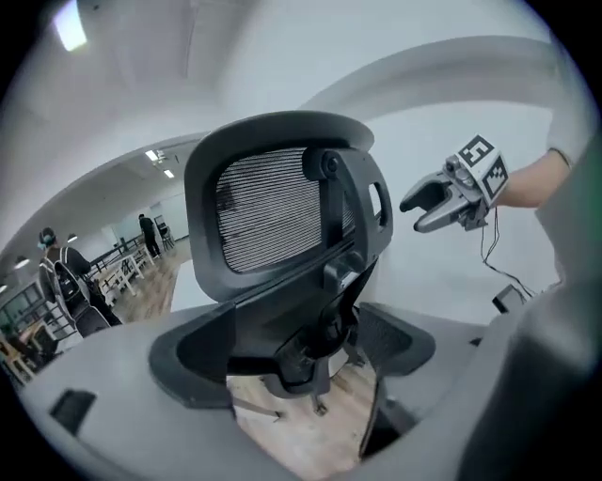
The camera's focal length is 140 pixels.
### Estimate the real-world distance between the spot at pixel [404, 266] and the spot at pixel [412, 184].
approx 40.9 centimetres

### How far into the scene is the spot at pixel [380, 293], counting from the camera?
Approximately 78.6 centimetres.

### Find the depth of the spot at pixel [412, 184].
I'd estimate 49.5 centimetres.

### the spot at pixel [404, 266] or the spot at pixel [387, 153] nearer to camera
The spot at pixel [387, 153] is closer to the camera.

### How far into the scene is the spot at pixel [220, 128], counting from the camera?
Looks like 9.7 centimetres.

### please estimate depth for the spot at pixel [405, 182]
About 51.3 centimetres.

